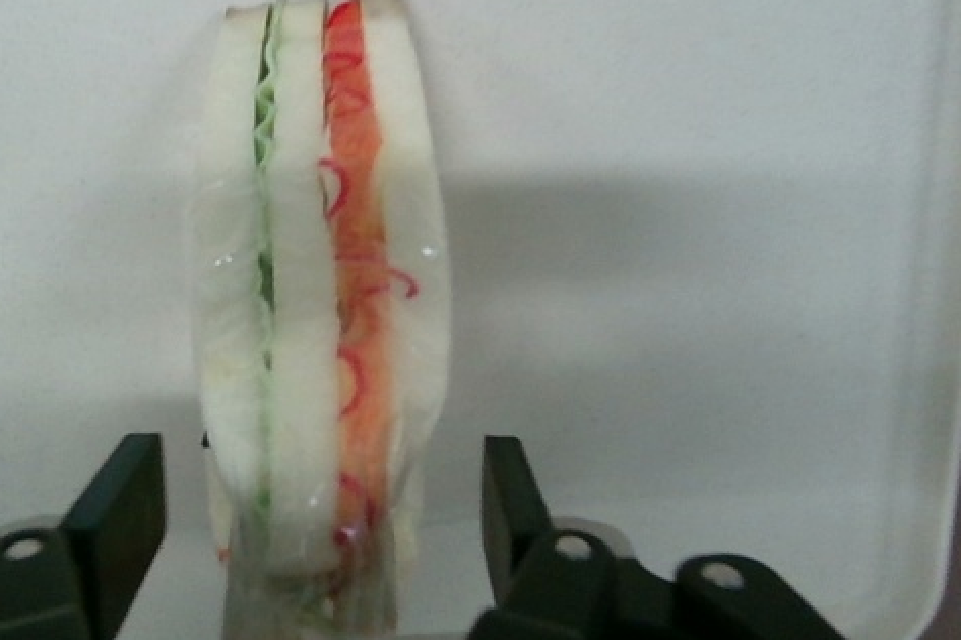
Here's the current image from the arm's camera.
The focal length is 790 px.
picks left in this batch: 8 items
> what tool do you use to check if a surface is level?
a spirit level
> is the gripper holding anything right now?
No, the black jaws are open and not gripping anything.
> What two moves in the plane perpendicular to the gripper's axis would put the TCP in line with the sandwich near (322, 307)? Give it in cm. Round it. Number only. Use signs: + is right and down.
0, -4
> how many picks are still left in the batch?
There are 8 items left to pick.
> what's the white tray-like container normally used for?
holding or carrying items
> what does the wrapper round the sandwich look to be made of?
It looks like thin clear plastic film.
